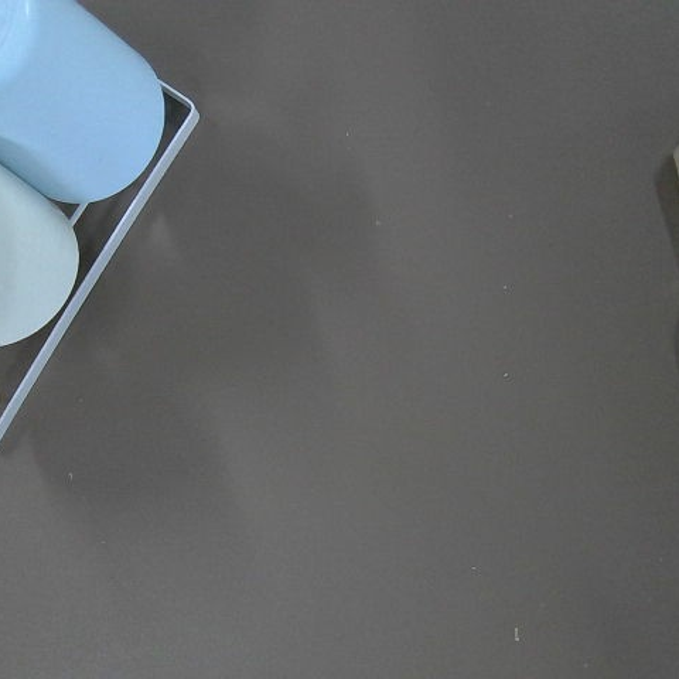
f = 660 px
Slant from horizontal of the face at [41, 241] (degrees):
79
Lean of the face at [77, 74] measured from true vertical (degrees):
19
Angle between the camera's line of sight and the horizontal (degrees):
89
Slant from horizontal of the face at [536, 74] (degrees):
0
